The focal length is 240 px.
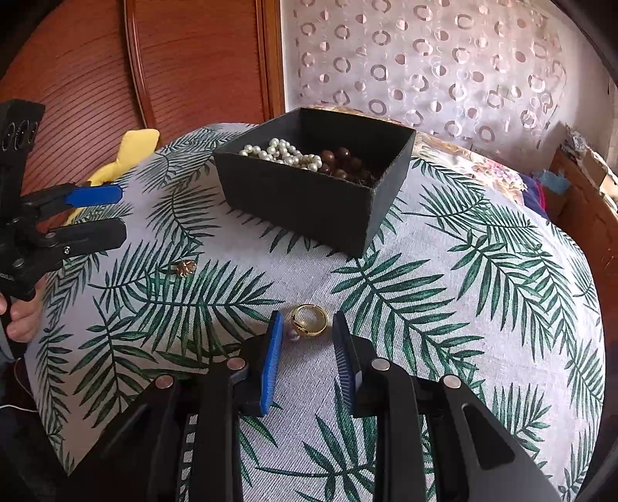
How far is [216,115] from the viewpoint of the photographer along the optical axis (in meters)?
0.891

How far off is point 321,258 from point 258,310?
0.180 feet

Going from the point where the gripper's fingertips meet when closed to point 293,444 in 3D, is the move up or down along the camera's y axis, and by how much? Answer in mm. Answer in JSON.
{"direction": "down", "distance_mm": 51}

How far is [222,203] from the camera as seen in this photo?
0.207m

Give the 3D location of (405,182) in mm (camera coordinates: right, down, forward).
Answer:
(101, -80, 221)

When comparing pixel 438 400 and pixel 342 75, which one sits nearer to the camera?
pixel 438 400

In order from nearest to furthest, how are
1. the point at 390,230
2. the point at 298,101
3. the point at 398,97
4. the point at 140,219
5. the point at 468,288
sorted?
the point at 468,288 → the point at 390,230 → the point at 140,219 → the point at 398,97 → the point at 298,101

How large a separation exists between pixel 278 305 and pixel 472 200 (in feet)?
0.728

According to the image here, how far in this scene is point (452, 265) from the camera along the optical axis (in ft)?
0.497

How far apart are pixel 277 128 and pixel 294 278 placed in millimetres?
152

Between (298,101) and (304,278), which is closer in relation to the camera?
(304,278)

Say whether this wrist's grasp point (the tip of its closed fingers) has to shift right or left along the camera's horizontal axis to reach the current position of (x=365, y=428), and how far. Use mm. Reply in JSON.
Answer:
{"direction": "right", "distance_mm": 27}

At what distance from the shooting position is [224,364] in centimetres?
7.5

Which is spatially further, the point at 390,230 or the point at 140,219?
the point at 140,219

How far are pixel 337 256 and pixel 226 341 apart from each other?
0.090 meters

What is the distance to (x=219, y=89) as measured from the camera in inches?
32.50

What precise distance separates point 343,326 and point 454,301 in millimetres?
84

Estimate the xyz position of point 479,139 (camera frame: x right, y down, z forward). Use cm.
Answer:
(136.7, -96.2, 134.6)

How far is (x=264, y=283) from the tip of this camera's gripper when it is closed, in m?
0.041

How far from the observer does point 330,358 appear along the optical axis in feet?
0.384

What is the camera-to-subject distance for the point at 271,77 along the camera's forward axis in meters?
1.031

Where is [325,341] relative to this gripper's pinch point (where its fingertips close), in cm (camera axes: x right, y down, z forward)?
(0.8, 0.7, -0.6)

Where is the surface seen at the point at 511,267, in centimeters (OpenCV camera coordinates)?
(17.3, 0.5, 14.7)

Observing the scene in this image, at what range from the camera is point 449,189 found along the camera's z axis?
8.44 inches

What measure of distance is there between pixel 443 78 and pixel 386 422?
2.053 meters

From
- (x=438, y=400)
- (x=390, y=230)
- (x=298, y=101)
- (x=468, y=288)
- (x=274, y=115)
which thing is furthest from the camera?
(x=298, y=101)

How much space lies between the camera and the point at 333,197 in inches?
5.15
